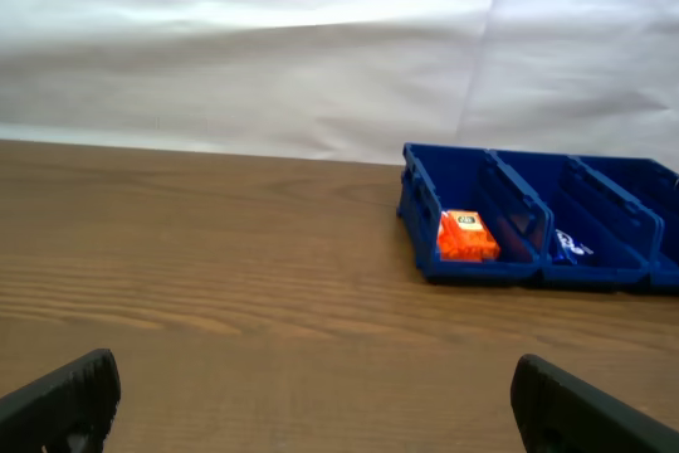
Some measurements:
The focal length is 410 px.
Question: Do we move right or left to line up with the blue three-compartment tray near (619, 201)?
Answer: Going by the photo, right.

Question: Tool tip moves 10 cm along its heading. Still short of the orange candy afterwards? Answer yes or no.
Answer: Yes.

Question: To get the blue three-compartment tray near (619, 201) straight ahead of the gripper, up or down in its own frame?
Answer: You'd move down.

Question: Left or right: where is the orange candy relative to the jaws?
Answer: Easy: right.

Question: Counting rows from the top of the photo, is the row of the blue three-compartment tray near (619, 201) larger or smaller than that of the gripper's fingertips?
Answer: The row number is smaller for the blue three-compartment tray near (619, 201).

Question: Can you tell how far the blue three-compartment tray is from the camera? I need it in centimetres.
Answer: Roughly 38.8 cm.

